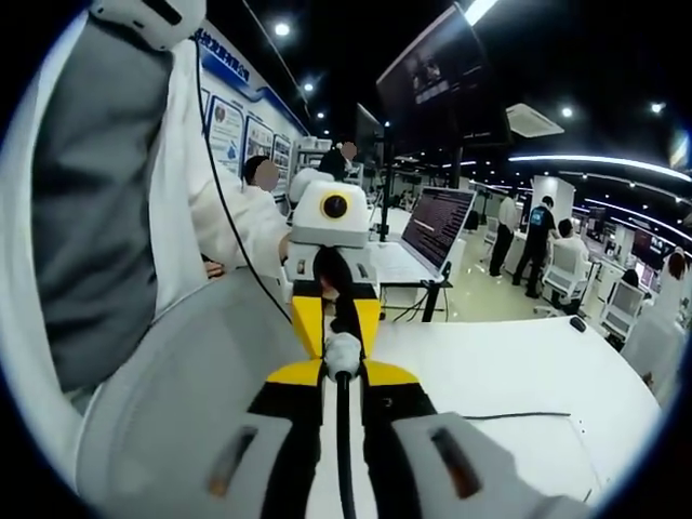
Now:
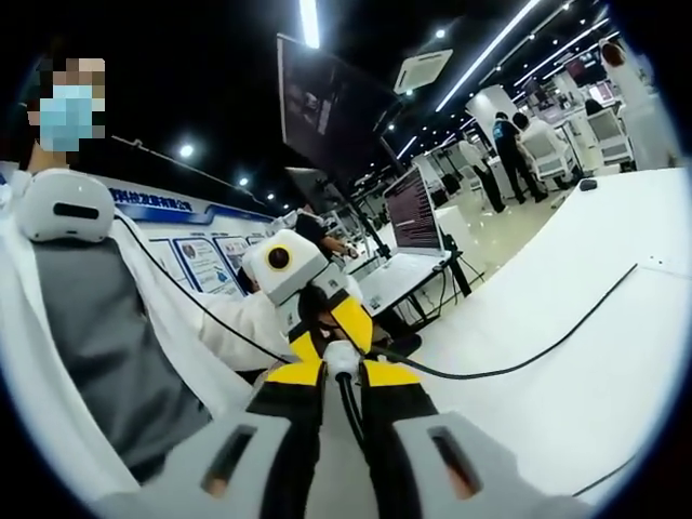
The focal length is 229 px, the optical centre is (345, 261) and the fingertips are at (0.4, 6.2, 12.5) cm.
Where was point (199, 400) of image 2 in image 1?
[154, 270]
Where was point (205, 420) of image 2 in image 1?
[149, 292]
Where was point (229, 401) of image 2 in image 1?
[181, 283]
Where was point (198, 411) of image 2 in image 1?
[148, 282]
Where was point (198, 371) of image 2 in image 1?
[168, 234]
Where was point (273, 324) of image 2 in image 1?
[270, 245]
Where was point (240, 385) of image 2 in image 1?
[199, 270]
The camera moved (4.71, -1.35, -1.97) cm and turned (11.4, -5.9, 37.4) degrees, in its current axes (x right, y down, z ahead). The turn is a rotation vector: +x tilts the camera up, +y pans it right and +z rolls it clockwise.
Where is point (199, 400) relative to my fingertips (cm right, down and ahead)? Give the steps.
Match in image 1: (154, 270)
Lens distortion: too large to triangulate
Estimated depth ≈ 19.2 cm
Right of the camera ≈ -17.4 cm
Down from the camera ≈ 16.5 cm
Offset = (right, down, depth) − fingertips = (-17.4, 16.5, 19.2) − (0.4, 6.2, 12.5) = (-17.8, 10.3, 6.7) cm
Would closing now pinch that exact spot? no
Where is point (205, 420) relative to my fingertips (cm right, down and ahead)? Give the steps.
Match in image 1: (149, 292)
Lens distortion: too large to triangulate
Estimated depth ≈ 17.4 cm
Right of the camera ≈ -15.8 cm
Down from the camera ≈ 17.9 cm
Offset = (right, down, depth) − fingertips = (-15.8, 17.9, 17.4) − (0.4, 6.2, 12.5) = (-16.2, 11.7, 4.9) cm
Would closing now pinch that exact spot? no
